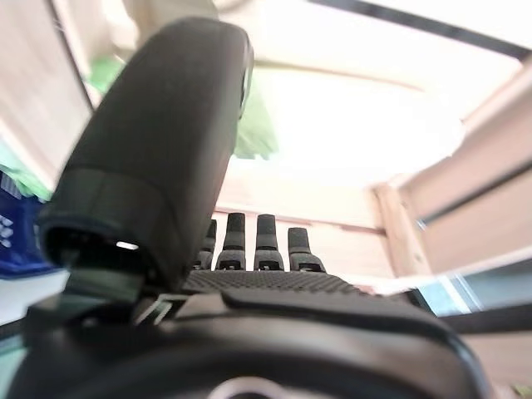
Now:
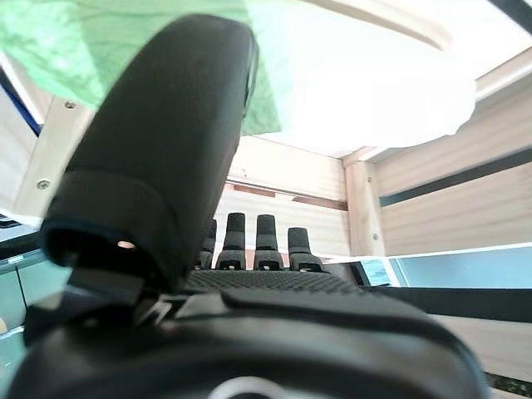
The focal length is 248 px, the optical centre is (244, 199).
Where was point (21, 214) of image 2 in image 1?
hidden
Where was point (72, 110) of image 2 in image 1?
hidden
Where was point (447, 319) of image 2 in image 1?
[512, 343]
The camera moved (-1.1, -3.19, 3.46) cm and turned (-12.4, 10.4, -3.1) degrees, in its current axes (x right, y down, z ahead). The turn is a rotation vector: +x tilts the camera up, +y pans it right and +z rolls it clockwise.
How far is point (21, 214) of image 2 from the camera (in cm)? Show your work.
Match in image 1: hidden, so can't triangulate
Depth ≈ 17.9 cm
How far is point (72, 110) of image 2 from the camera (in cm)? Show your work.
Match in image 1: hidden, so can't triangulate
Depth ≈ 21.4 cm
